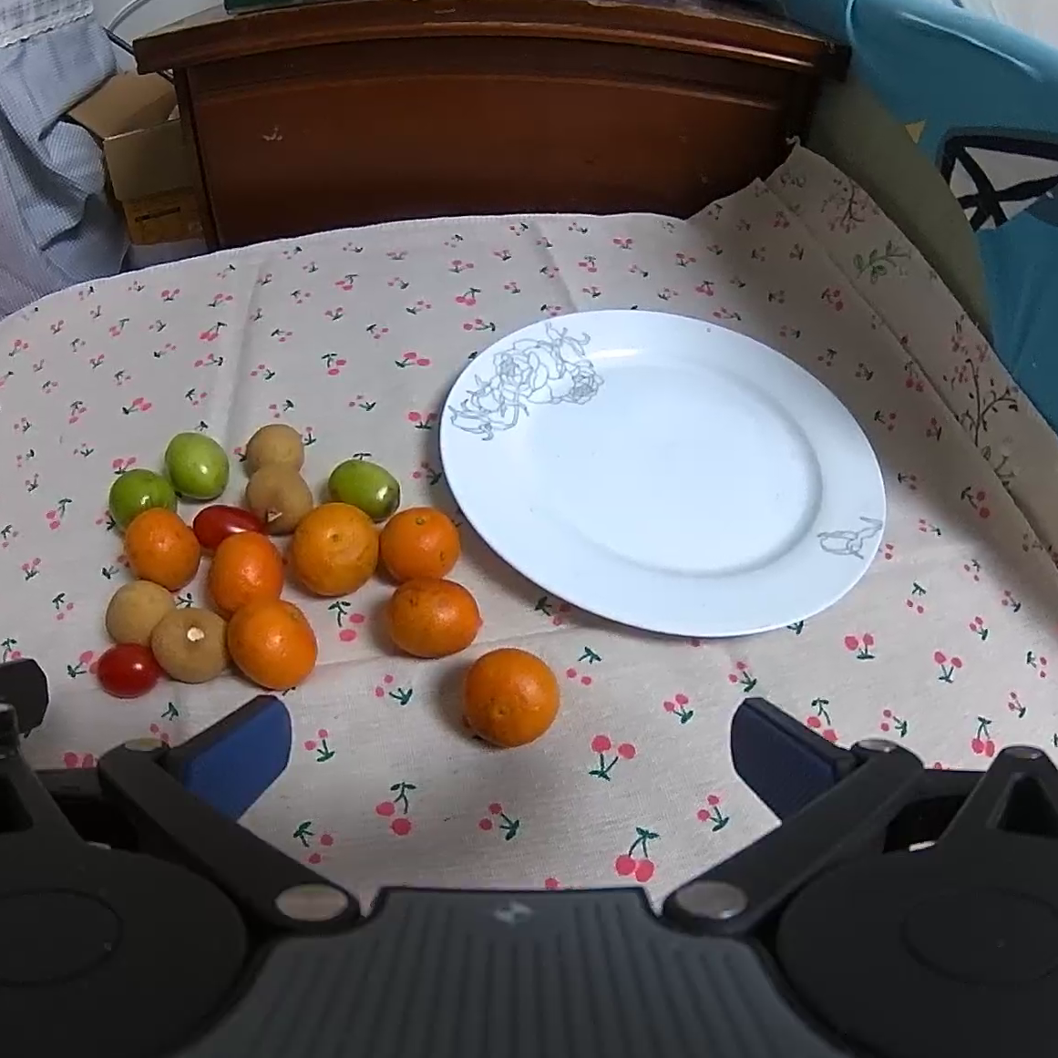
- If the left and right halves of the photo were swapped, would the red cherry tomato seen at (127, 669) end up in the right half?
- yes
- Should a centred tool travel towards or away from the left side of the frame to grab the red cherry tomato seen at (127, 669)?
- towards
